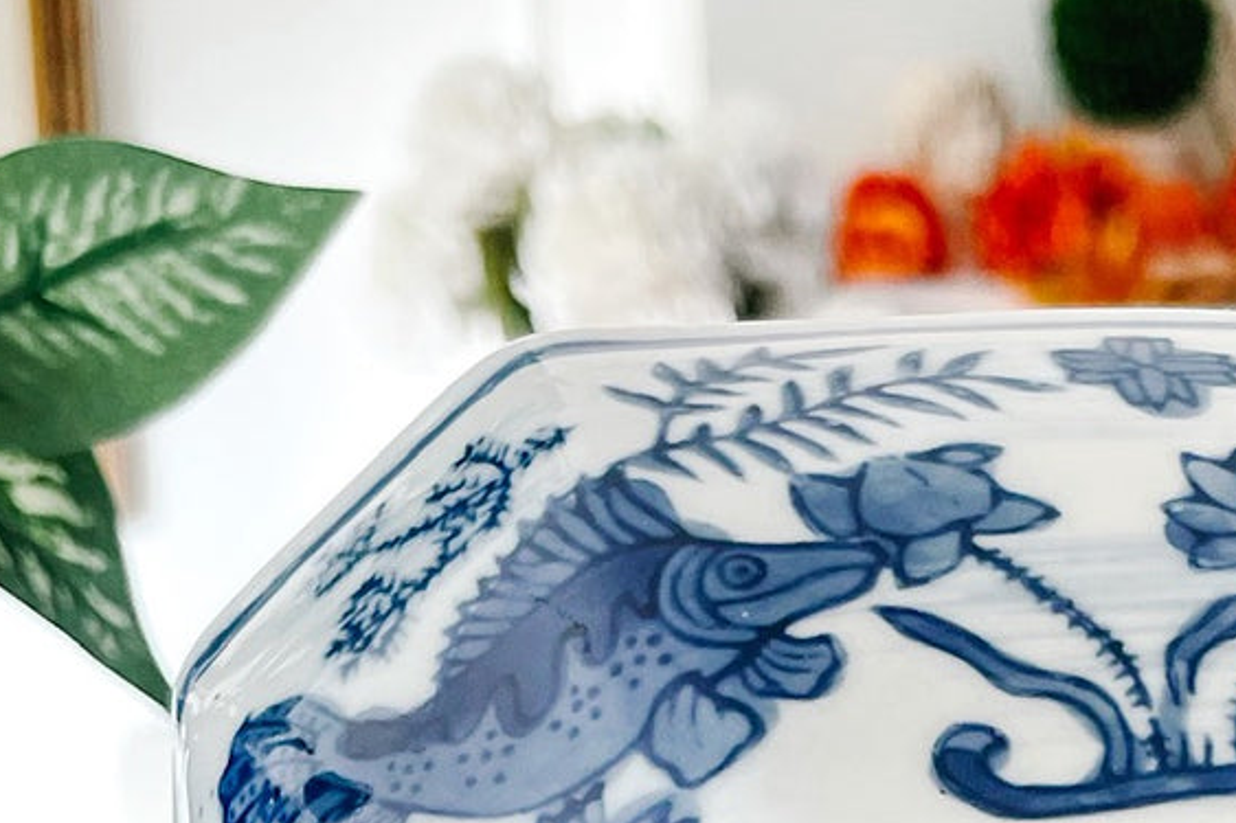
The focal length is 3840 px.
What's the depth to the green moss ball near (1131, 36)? 279.3 centimeters
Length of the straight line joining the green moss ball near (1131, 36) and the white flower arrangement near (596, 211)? 55.2 centimeters
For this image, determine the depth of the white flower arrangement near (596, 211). 241.2 centimeters
